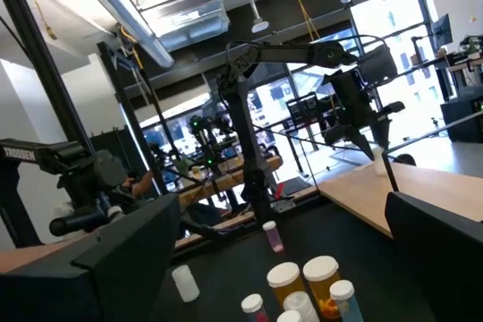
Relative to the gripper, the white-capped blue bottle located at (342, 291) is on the right.
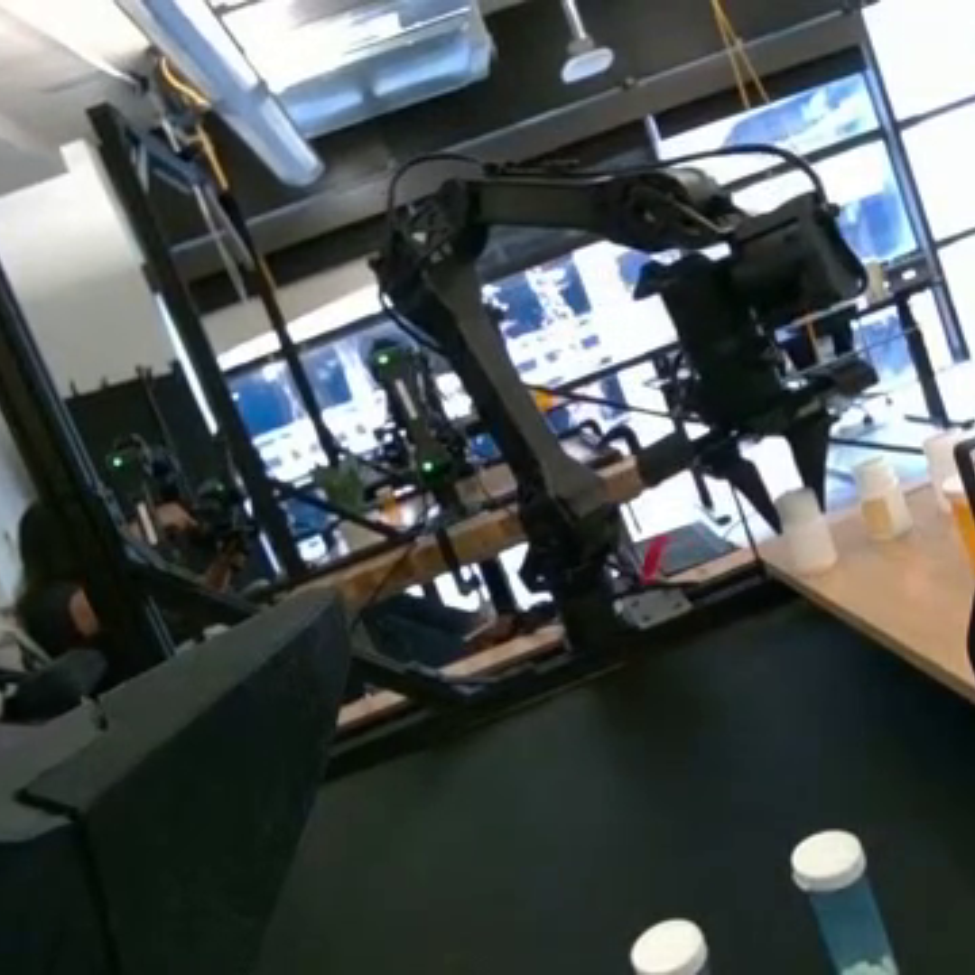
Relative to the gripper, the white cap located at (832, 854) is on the right.
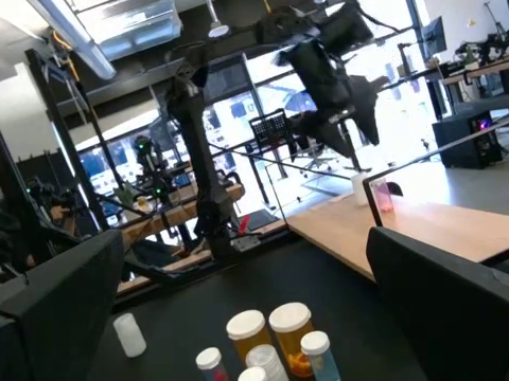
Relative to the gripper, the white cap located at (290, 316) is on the right.
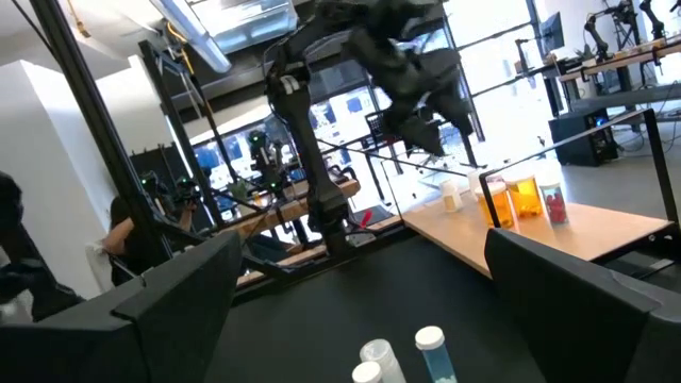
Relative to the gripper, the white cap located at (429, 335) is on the right.
